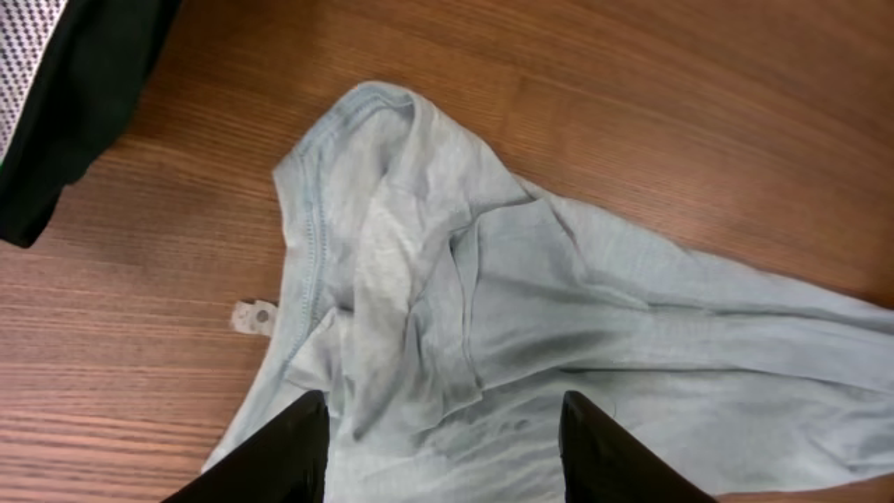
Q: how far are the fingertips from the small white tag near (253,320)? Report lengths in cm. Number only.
17
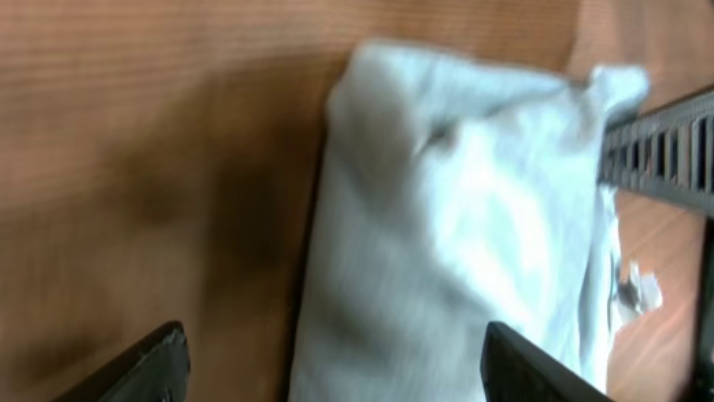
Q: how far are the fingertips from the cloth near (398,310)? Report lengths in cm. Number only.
3
